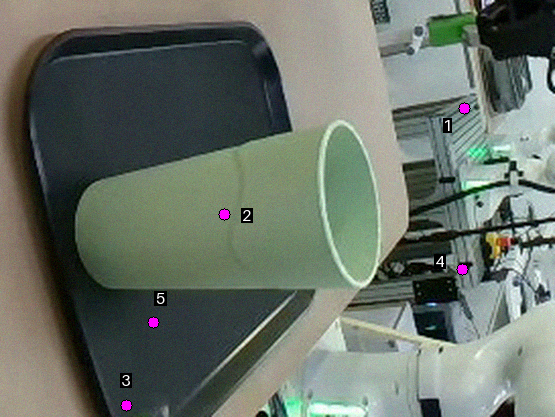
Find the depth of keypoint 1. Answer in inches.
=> About 97.9 inches from the camera.
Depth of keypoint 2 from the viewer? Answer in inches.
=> Roughly 14.2 inches from the viewpoint.
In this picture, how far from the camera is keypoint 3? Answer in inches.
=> Maybe 17.0 inches.
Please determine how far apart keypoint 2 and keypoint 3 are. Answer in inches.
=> The distance is about 6.0 inches.
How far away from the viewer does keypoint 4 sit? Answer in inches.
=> It's about 98.2 inches away.
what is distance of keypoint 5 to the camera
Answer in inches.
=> Roughly 18.6 inches.
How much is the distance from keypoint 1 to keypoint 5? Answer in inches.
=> 86.0 inches or so.
